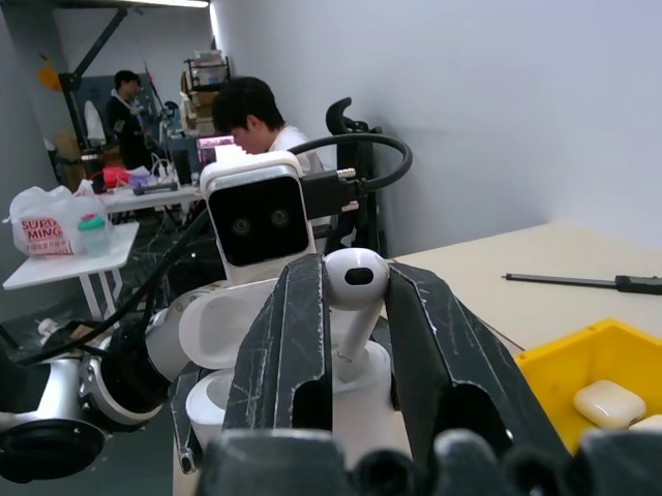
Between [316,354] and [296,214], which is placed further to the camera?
[296,214]

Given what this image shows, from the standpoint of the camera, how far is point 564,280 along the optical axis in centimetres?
60.6

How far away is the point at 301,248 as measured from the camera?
0.182 metres

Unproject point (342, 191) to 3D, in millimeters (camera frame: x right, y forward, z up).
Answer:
(9, 200, 27)

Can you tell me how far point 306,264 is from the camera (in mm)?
88

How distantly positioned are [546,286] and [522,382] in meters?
0.618

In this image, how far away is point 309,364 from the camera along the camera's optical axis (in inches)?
2.36

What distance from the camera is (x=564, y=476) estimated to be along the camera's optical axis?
0.048m

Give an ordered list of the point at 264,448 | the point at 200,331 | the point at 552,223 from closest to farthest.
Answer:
1. the point at 264,448
2. the point at 200,331
3. the point at 552,223

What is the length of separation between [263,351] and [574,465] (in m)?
0.043

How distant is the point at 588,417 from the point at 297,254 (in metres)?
0.327

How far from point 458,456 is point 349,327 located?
0.217 feet

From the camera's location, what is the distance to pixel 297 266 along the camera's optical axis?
88 mm

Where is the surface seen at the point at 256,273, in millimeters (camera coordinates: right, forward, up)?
(-31, 184, -12)

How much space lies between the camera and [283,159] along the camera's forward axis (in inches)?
6.93

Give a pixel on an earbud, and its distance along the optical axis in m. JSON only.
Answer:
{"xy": [355, 288], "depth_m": 0.095}

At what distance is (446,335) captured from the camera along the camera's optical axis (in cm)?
6.6

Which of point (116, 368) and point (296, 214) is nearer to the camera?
point (296, 214)
